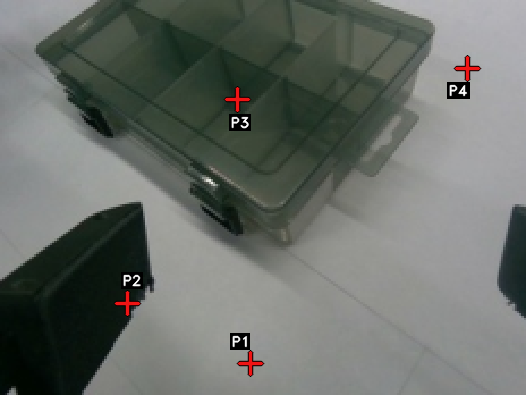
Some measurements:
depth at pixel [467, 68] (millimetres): 217
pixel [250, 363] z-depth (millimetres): 162
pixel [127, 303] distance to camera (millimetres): 84
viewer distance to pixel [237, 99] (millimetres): 236
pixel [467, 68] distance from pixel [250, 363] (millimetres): 215
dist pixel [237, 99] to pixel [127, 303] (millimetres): 176
